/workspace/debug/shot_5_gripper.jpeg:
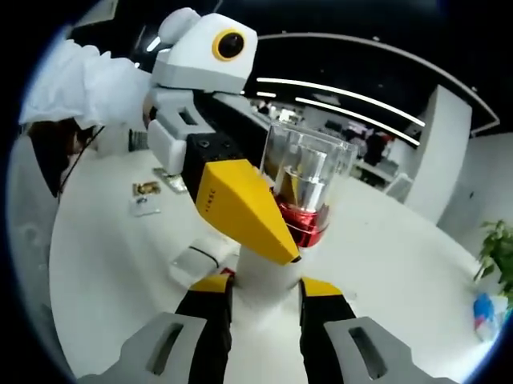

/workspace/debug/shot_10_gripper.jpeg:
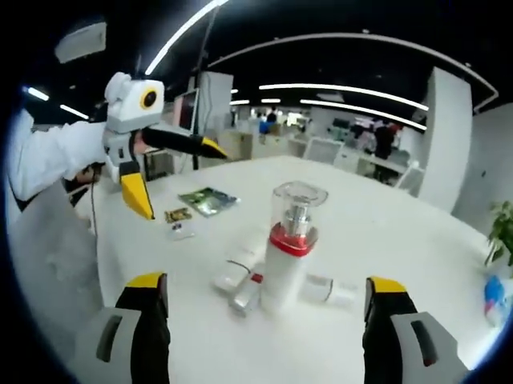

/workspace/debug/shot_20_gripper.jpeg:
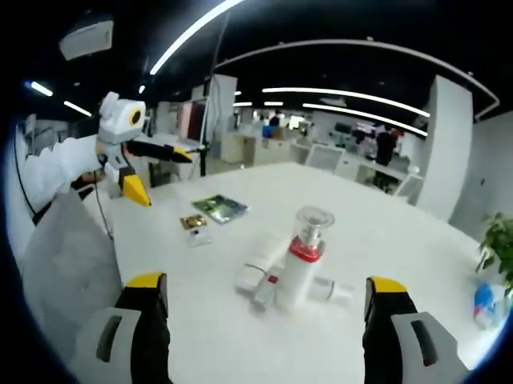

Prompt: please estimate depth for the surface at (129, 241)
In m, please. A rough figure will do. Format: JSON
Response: {"value_m": 0.30}

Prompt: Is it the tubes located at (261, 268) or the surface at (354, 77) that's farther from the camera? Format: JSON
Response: {"value": "surface at (354, 77)"}

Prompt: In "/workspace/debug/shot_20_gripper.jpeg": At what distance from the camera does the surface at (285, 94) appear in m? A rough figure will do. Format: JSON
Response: {"value_m": 4.37}

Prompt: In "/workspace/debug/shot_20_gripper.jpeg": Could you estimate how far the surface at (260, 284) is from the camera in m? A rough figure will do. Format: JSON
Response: {"value_m": 0.24}

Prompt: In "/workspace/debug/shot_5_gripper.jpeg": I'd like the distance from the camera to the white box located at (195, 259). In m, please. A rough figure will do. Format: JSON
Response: {"value_m": 0.16}

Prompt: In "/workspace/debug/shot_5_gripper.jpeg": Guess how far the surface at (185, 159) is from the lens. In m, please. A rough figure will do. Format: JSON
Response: {"value_m": 0.07}

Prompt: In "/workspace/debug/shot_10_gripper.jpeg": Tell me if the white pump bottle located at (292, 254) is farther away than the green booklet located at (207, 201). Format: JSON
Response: {"value": false}

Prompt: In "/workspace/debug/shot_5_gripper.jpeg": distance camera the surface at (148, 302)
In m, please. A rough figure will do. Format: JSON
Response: {"value_m": 0.11}

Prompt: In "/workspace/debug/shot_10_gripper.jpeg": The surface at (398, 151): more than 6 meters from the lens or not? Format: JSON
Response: {"value": false}

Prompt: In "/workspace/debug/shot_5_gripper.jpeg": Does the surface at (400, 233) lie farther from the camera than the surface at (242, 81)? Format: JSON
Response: {"value": true}

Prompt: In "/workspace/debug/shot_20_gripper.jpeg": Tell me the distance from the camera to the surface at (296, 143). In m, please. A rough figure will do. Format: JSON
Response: {"value_m": 2.79}

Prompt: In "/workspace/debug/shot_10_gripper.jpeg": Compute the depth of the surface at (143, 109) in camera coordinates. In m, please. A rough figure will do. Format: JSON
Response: {"value_m": 0.15}

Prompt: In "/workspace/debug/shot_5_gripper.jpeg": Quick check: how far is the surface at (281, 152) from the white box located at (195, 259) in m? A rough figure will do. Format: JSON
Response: {"value_m": 0.14}

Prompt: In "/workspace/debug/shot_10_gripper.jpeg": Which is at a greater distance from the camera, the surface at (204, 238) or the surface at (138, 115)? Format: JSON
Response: {"value": "surface at (204, 238)"}

